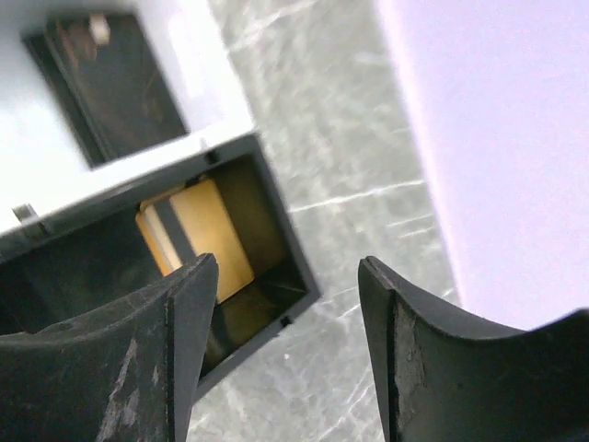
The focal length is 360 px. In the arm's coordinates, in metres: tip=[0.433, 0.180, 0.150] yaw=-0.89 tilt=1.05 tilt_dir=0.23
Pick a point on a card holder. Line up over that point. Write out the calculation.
Card holder: at (95, 59)
Where the gripper would land: (180, 244)
Offset right in the picture ≈ -0.057 m
Offset up in the picture ≈ 0.116 m
Picture right, in the arm's axes = (cos(yaw), sin(yaw)) = (cos(-0.89), sin(-0.89)) = (0.629, -0.777)
Picture up, in the arm's axes = (-sin(yaw), cos(yaw)) = (0.777, 0.629)
Move = offset right × picture right + offset up × picture up = -0.057 × (0.629, -0.777) + 0.116 × (0.777, 0.629) = (0.054, 0.117) m
Goal = tip + move = (0.433, 0.180) + (0.054, 0.117) = (0.487, 0.297) m
Distance to move = √(0.054² + 0.117²) = 0.129 m
Lined up before the move (within 0.02 m)? 0.129 ≥ 0.02, so no
